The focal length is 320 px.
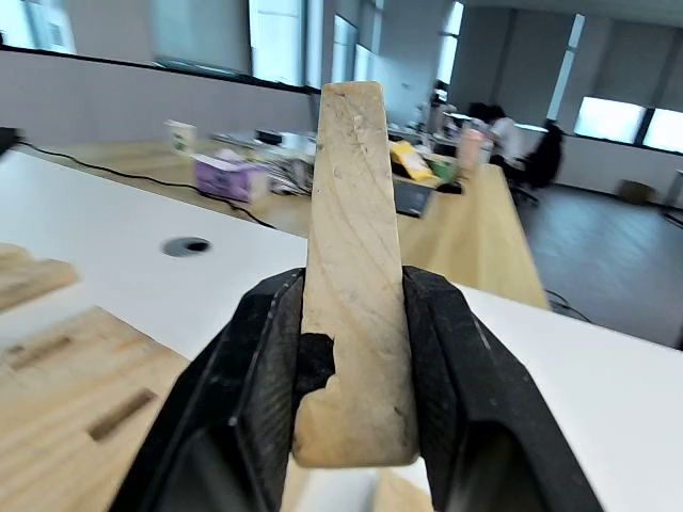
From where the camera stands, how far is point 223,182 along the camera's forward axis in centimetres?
70.5

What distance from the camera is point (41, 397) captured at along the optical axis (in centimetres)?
20.8

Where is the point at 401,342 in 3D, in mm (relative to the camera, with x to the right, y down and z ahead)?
(13, 19, 80)

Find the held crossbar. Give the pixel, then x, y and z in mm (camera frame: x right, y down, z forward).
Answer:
[358, 214], at (3, -17, 105)

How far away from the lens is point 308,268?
9.2 cm

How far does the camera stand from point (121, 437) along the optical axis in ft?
0.630

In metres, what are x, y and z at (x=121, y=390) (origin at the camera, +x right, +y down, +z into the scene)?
(-0.153, 0.084, 0.219)

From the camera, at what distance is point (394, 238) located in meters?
0.099

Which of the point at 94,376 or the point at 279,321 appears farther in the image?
the point at 94,376

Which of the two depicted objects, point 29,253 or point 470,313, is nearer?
point 470,313

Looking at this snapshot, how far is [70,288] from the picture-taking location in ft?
1.171

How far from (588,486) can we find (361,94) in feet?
0.443

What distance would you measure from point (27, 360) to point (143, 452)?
27.8cm

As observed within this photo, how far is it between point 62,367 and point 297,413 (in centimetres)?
25.1

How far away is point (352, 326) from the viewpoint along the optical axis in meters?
0.082

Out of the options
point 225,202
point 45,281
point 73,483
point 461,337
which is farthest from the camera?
point 225,202

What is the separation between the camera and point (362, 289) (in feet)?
0.290
